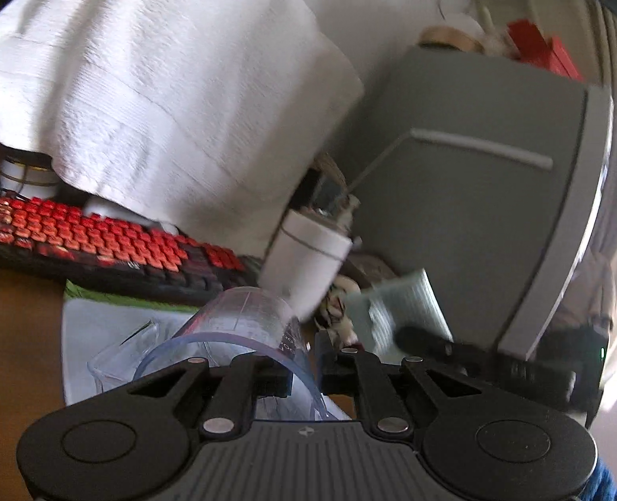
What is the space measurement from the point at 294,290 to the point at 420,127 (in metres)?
0.44

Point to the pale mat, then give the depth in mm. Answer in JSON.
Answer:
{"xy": [105, 330], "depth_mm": 178}

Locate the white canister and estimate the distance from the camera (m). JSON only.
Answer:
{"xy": [307, 254], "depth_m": 0.356}

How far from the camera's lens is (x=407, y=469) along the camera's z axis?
0.04 metres

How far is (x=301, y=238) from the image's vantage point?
35.6 centimetres

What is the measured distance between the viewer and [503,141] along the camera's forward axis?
1.415 ft

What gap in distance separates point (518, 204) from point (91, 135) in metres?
0.61

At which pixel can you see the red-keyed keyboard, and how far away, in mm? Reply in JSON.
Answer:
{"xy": [108, 239], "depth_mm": 262}

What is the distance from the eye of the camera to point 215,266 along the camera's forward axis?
35.3 centimetres

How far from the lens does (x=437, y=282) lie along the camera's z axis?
0.47 m

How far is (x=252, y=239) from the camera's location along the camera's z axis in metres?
0.52

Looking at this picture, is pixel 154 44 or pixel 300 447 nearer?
pixel 300 447

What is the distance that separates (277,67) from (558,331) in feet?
1.93

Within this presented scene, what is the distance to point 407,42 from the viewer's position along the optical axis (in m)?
0.70

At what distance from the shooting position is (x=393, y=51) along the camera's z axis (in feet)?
2.25

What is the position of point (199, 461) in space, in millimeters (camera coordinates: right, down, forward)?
(-22, 42, 45)

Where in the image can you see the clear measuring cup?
(244, 330)

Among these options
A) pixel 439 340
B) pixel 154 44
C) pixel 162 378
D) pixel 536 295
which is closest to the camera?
pixel 162 378

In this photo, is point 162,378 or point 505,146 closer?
point 162,378

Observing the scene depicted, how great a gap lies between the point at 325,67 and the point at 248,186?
0.25 metres

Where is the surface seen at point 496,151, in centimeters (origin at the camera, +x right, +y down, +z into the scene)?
(34.1, -18.6, 43.5)
